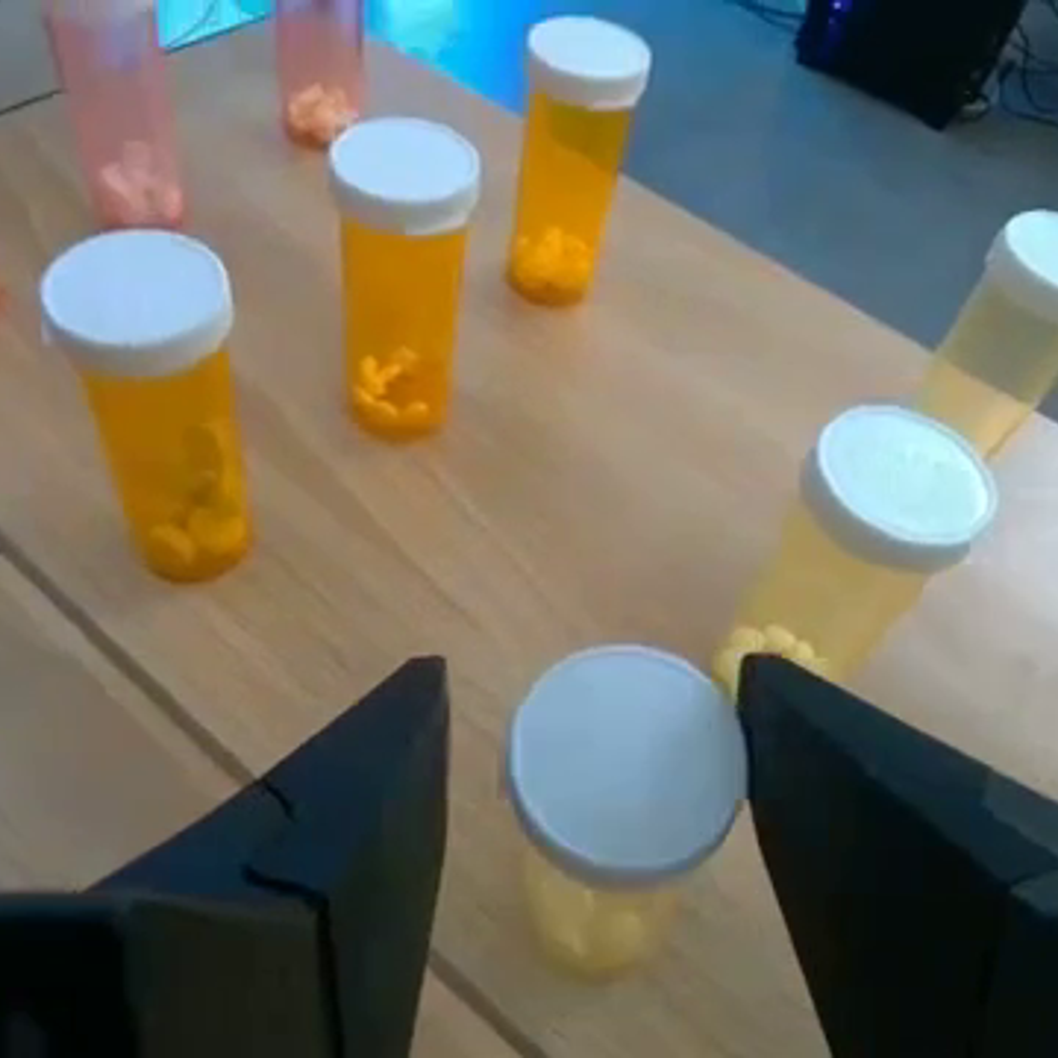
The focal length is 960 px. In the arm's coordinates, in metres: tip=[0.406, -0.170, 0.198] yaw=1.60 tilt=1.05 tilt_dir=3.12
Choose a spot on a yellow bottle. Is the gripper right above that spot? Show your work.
Yellow bottle: at (621, 800)
Spot straight below the gripper: (609, 692)
Gap right in the image: about 0.001 m
Gap up in the image: about -0.013 m
Image right, in the arm's axes = (cos(yaw), sin(yaw)) = (cos(1.60), sin(1.60)) = (-0.029, 1.000)
Image up, in the arm's axes = (-sin(yaw), cos(yaw)) = (-1.000, -0.029)
Move = gap right * image right + gap up * image up = 0.001 * (-0.029, 1.000) + (-0.013) * (-1.000, -0.029) = (0.013, 0.001) m
New position = tip + move = (0.406, -0.170) + (0.013, 0.001) = (0.419, -0.169) m
Distance to move = sqrt(0.013^2 + 0.001^2) = 0.013 m
Lined up (within 0.02 m)? 0.013 < 0.02, so yes
